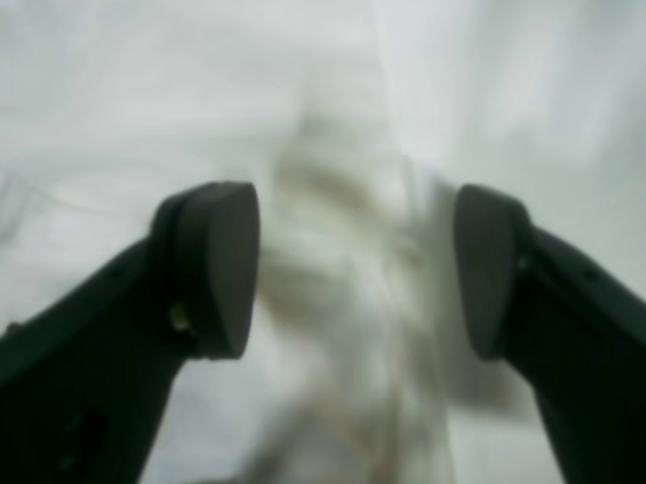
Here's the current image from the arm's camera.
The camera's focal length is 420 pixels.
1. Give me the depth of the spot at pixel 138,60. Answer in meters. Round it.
0.18 m.
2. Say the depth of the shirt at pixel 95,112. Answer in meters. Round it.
0.19 m.
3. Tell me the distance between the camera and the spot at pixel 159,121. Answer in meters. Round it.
0.18 m.
